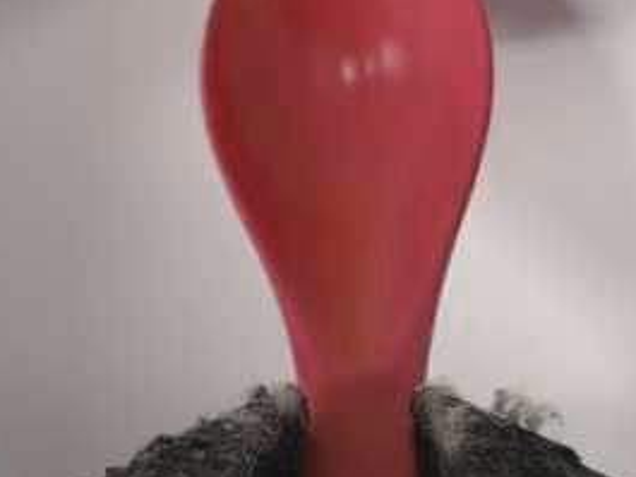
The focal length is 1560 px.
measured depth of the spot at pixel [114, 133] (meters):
0.221
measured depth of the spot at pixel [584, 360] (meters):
0.222
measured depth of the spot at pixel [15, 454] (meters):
0.214
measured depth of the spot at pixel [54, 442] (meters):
0.217
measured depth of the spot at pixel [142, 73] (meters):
0.220
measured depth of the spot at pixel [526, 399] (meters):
0.226
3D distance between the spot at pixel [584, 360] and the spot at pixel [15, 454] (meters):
0.081
